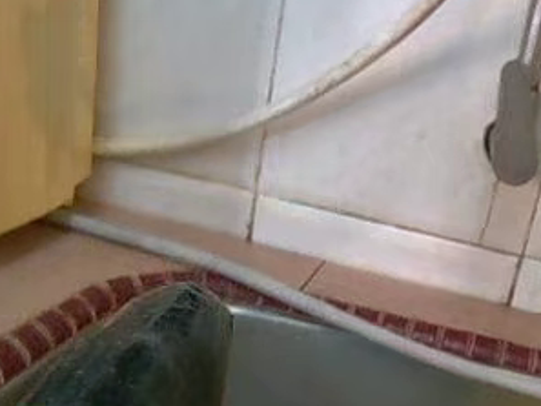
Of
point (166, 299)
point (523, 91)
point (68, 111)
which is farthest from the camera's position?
point (68, 111)

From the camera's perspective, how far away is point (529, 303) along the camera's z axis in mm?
483

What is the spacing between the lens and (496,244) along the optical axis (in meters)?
0.484

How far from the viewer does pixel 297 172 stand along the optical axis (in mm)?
513

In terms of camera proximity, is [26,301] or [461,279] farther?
[461,279]

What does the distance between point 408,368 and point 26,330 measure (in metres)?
0.205

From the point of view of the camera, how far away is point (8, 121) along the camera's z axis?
0.412 metres

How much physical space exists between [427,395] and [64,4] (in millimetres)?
309

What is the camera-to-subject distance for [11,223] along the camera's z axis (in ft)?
1.407

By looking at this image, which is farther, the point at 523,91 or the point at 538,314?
the point at 538,314

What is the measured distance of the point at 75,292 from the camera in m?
0.419

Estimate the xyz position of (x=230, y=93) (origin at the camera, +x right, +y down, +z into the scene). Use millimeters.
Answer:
(-25, -74, 514)

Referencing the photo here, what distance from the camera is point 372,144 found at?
0.495 metres

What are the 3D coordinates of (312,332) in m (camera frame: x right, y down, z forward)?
(0.025, 0.077, 0.430)

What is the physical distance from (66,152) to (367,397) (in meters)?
0.241

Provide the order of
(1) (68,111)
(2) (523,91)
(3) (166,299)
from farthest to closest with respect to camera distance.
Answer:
(1) (68,111)
(2) (523,91)
(3) (166,299)

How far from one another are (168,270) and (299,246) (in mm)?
102

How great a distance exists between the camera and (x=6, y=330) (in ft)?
1.213

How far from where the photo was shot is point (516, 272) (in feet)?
1.591

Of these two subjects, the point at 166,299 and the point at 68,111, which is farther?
the point at 68,111

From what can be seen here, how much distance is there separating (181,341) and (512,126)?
0.351 meters

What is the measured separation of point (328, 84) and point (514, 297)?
0.634 ft

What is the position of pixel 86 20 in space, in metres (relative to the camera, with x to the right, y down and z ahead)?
(-0.110, -0.110, 0.482)
